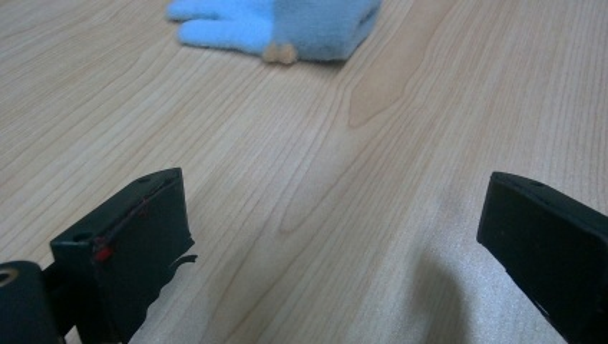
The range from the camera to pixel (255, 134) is 14.3 centimetres.
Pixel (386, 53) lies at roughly 17.2 centimetres from the camera.
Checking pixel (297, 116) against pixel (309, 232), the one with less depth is pixel (309, 232).
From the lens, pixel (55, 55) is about 18.3 centimetres away.
